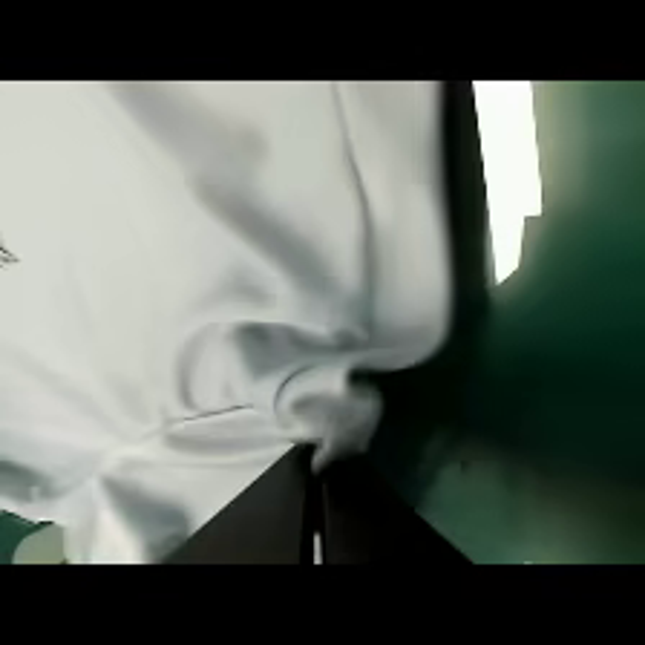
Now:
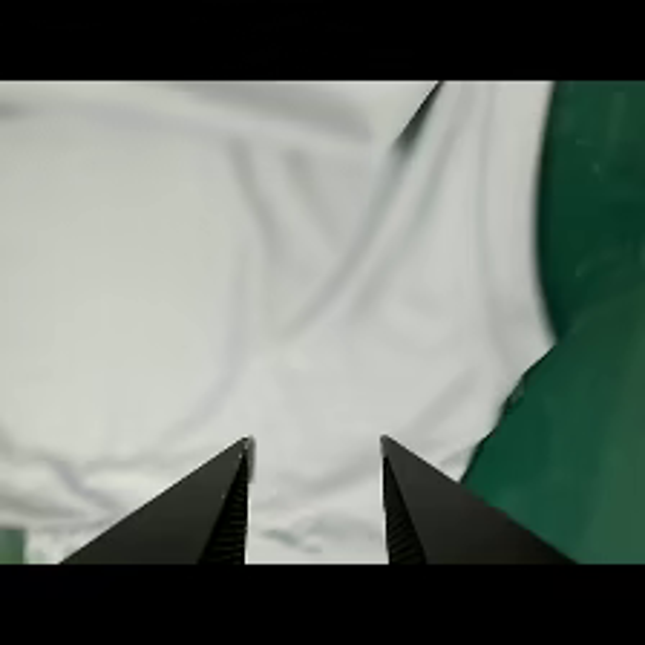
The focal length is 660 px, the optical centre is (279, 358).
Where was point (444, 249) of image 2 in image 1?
out of view
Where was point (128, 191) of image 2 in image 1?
out of view
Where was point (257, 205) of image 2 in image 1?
out of view
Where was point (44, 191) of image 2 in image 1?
out of view
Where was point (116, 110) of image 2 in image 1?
out of view
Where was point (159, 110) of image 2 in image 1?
out of view
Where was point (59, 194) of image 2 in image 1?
out of view
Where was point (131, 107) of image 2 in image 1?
out of view
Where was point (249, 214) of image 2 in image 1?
out of view
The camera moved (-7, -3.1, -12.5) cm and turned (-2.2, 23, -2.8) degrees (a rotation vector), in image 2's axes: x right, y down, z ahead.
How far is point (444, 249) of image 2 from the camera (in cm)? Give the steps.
In image 1: out of view, so can't triangulate
Depth: about 22.1 cm
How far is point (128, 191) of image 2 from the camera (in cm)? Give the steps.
In image 1: out of view, so can't triangulate
Depth: about 24.7 cm
